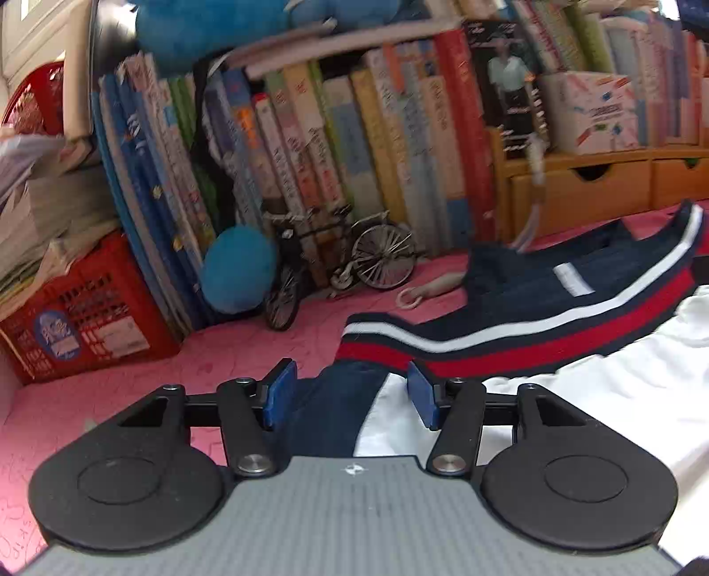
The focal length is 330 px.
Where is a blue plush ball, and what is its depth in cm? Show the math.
Pixel: (239, 262)
Edge pixels: (228, 313), (249, 227)
Size in pixels = √((249 - 228)² + (313 - 227)²) = 89 px
Real size ≈ 7.7 cm
Distance = focal length · real size / size in pixels = 330 · 7.7 / 89 = 28.6 cm
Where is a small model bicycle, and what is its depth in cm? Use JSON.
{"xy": [377, 251], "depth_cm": 31.4}
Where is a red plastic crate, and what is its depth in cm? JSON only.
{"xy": [97, 317], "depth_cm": 27.9}
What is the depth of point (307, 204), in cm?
31.0
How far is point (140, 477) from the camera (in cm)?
4.7
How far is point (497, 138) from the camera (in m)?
0.272
